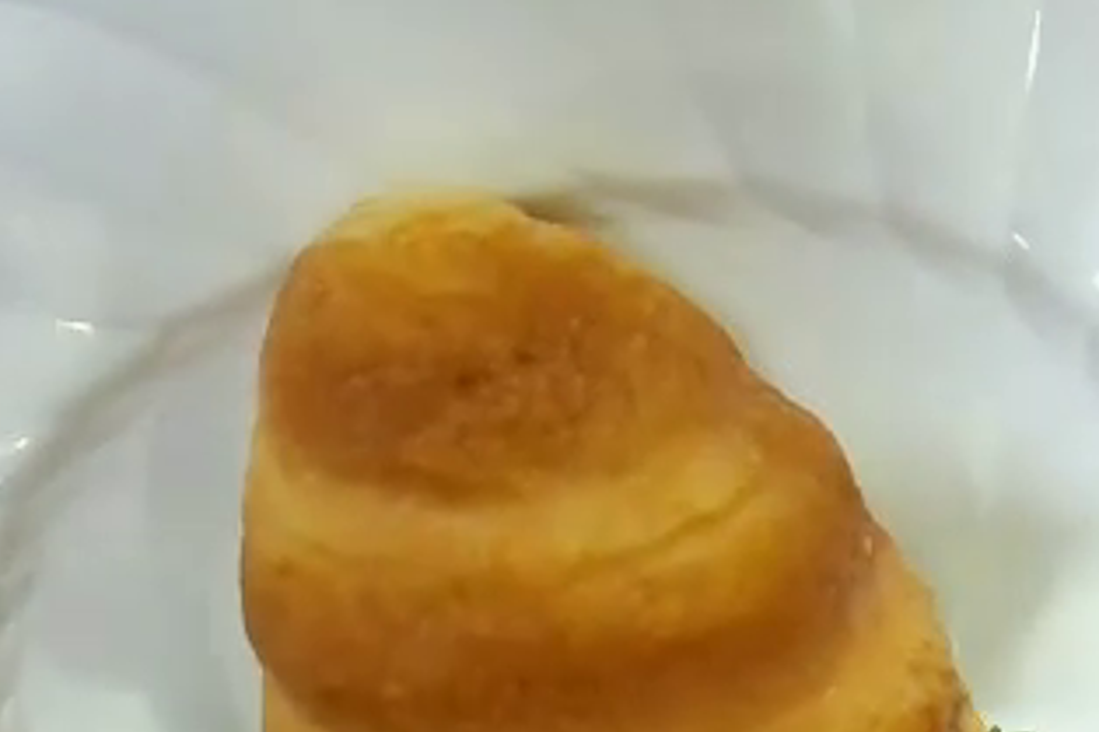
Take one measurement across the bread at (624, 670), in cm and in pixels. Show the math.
Actual size ≈ 5.6 cm
Edges: (268, 721), (937, 626)
Apparent size = √((937 - 268)² + (721 - 626)²) = 676 px
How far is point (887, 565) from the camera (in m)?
0.101
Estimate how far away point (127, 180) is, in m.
0.091
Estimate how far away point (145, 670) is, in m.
0.127
